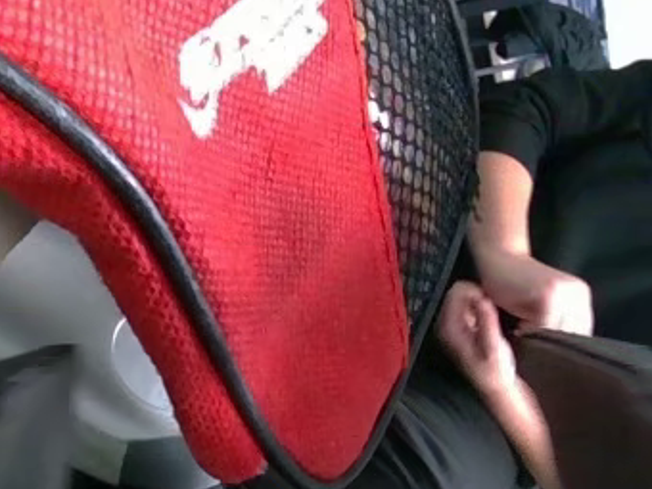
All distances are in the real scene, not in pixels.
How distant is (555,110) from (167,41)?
2.847 feet

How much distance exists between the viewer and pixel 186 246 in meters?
0.103

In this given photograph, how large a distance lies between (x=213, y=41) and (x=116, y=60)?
2.7cm

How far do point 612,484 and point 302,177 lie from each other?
0.253 feet

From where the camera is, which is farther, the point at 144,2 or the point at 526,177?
the point at 526,177

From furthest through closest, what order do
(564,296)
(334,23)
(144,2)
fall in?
1. (564,296)
2. (334,23)
3. (144,2)

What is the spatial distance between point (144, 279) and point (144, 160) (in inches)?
0.61

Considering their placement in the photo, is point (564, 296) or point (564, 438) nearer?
point (564, 438)

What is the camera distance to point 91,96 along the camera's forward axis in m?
0.087

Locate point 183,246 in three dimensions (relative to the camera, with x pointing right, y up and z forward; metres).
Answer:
(-0.019, 0.000, 0.102)

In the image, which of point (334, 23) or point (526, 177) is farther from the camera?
point (526, 177)

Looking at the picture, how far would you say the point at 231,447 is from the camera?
0.120 meters

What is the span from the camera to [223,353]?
4.34 inches

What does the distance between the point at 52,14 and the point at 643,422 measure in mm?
78

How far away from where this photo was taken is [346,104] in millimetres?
160

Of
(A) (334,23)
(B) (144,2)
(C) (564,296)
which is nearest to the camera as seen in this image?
(B) (144,2)

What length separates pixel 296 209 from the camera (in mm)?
141

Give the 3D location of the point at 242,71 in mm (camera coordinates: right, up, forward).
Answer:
(-14, 28, 124)

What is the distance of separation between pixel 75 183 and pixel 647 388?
6.7 centimetres

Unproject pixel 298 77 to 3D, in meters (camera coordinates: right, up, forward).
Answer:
(-0.005, 0.031, 0.142)

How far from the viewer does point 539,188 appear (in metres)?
0.913

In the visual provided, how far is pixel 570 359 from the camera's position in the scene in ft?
0.338

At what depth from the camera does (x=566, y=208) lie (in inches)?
34.86
